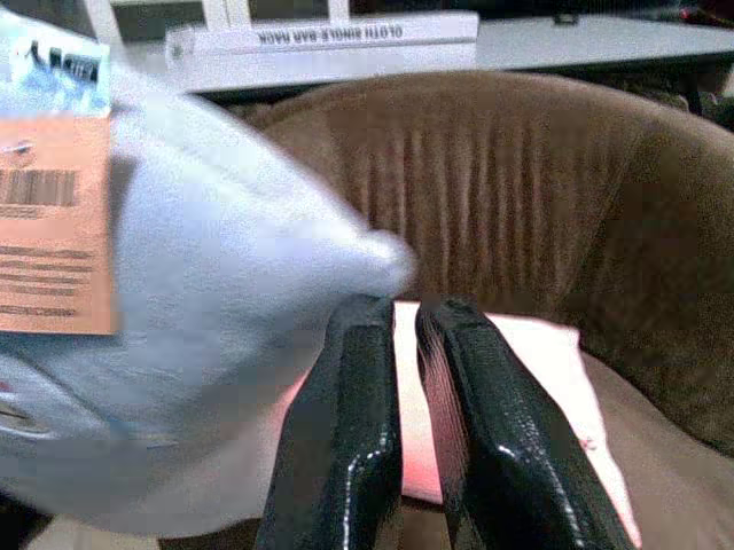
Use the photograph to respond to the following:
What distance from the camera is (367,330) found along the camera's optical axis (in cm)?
7.8

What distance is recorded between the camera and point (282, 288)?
0.333 feet

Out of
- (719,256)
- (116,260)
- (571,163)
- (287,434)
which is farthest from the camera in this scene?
(571,163)

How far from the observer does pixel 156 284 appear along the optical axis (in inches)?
3.94

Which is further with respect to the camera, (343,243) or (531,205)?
(531,205)

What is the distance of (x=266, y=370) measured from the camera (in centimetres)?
11.7

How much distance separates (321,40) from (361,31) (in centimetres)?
9.9

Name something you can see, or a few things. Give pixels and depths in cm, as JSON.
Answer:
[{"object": "pink cushion", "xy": [559, 376], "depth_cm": 48.2}]

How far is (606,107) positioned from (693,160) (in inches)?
5.59

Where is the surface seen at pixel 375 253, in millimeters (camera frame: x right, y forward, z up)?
(3, 101, 4)

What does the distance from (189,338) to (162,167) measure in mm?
38

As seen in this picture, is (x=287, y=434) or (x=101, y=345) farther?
(x=101, y=345)

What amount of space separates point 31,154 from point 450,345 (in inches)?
3.72

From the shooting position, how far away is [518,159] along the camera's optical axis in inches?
27.29

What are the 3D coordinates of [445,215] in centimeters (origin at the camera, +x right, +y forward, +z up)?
(12.7, 72.0, 8.4)

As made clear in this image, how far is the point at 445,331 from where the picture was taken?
0.079 metres

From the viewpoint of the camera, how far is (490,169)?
2.308 feet

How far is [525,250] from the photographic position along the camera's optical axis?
70.5cm
